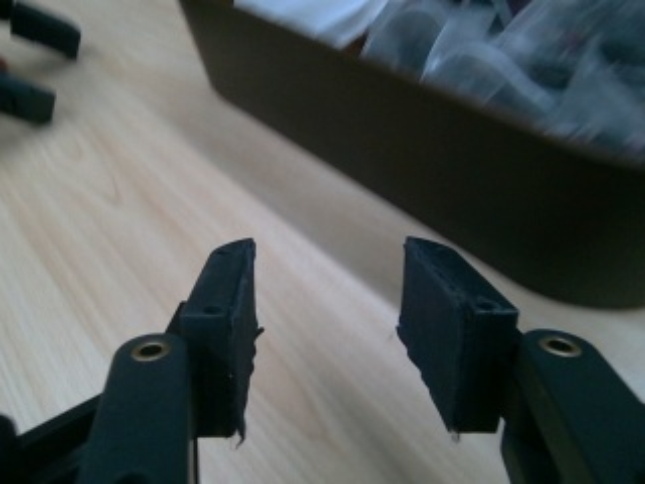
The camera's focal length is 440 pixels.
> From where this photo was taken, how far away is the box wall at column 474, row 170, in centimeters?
12.9 cm
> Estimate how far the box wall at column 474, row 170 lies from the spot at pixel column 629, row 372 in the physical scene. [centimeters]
7.4 cm
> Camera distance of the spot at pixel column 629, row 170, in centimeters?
9.8 cm
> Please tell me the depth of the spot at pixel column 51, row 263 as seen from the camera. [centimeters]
18.5 cm
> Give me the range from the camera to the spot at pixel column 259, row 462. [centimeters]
13.0 cm
